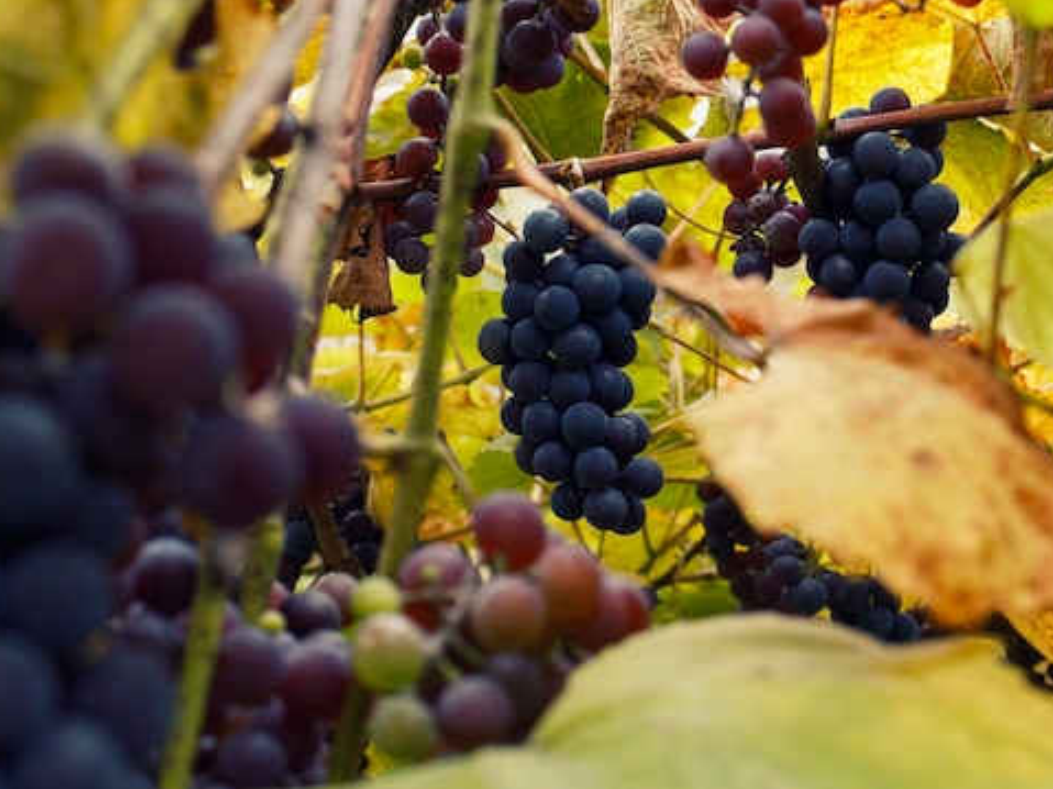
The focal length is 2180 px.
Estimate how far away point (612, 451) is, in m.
0.768
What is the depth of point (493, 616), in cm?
44.4
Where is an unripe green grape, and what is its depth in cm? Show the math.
Position in the image: (390, 651)
Edges: (385, 693), (392, 612)
Apparent size = √((392 − 385)² + (693 − 612)²) = 81 px
Real size ≈ 1.6 cm
Distance from the camera = focal length × real size / apparent size = 2180 × 1.6 / 81 = 43.1 cm
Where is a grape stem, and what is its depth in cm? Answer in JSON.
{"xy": [838, 132], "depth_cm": 76.0}
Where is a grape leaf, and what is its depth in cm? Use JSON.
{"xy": [900, 458], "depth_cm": 44.4}
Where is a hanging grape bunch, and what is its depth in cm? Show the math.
Position in the image: (581, 361)
Edges: (572, 194), (590, 524)
Apparent size = √((590 − 572)² + (524 − 194)²) = 330 px
Real size ≈ 11.6 cm
Distance from the camera = focal length × real size / apparent size = 2180 × 11.6 / 330 = 76.6 cm
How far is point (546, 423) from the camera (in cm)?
76.6
